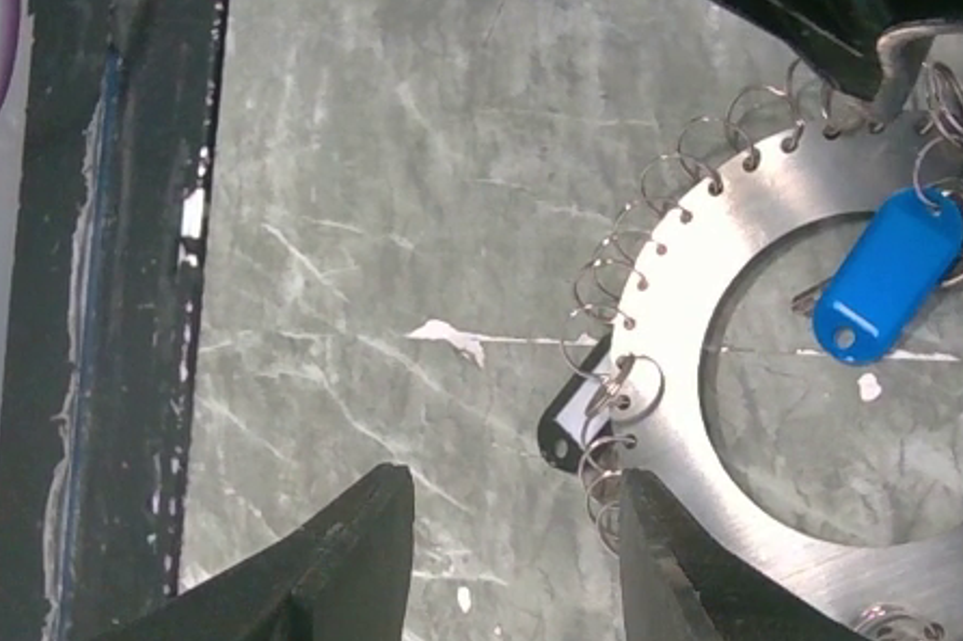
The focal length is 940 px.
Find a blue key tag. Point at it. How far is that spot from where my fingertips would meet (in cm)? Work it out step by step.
Where the fingertips would meet: at (509, 491), depth: about 14.9 cm
Blue key tag: at (901, 260), depth: about 23.4 cm
Forward = object depth - fingertip depth = 23.4 - 14.9 = 8.5 cm
Right of the fingertips: about 9.5 cm
Down from the fingertips: about -4.7 cm
Total distance = sqrt(forward^2 + right^2 + down^2) = sqrt(8.5^2 + 9.5^2 + (-4.7)^2) = 13.6 cm
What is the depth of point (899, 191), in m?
0.242
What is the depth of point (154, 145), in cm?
38.6
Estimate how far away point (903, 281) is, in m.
0.234
